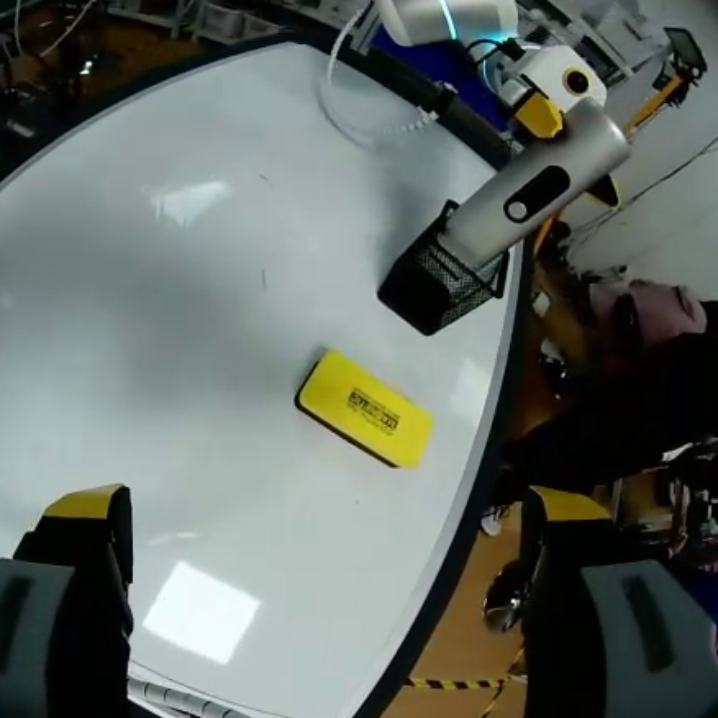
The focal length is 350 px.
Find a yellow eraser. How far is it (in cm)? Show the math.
Location: (341, 394)
Opposite edges: (349, 440), (386, 385)
Size in the image = sqrt((386 - 349)**2 + (440 - 385)**2) = 66 px
True size ~ 5.3 cm
Distance = focal length * true size / size in the image = 350 * 5.3 / 66 = 28.1 cm
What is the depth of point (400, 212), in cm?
39.7
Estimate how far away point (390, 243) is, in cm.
37.0
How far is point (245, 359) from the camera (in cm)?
26.3
